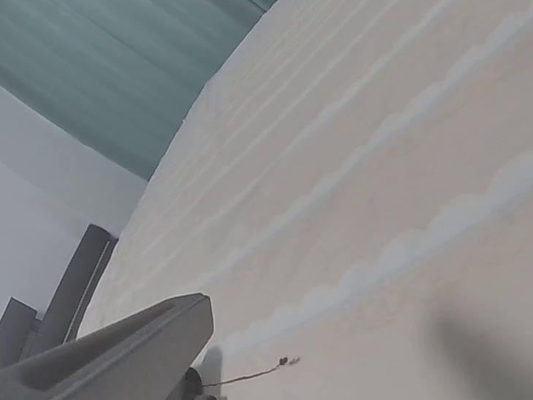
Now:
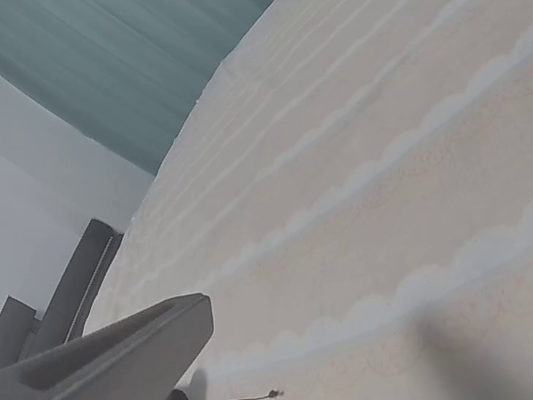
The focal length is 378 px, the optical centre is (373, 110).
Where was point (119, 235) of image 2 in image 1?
[115, 239]
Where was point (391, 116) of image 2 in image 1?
[256, 213]
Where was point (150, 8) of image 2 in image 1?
[142, 26]
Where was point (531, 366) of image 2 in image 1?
[252, 393]
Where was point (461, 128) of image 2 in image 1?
[274, 241]
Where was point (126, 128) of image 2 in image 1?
[122, 138]
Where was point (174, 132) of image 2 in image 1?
[167, 142]
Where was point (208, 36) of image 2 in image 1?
[197, 53]
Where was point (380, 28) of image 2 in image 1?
[278, 123]
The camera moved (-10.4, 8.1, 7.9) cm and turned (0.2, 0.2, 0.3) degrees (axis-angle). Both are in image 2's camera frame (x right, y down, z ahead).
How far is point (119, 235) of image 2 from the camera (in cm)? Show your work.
Match in image 1: (115, 239)
Lens distortion: too large to triangulate
Depth ≈ 192.8 cm
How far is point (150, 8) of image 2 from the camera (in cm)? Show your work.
Match in image 1: (142, 26)
Lens distortion: too large to triangulate
Depth ≈ 161.9 cm
